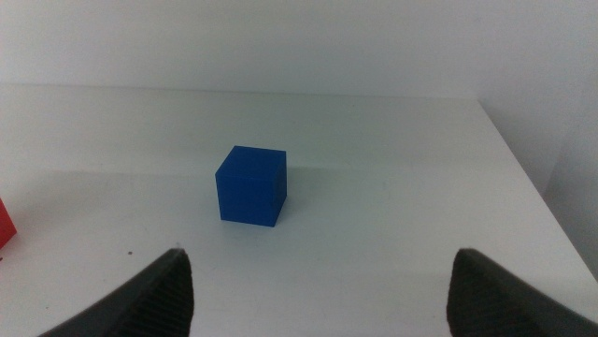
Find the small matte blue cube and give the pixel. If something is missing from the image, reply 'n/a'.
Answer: [249, 185]
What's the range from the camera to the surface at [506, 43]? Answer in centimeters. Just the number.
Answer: 59
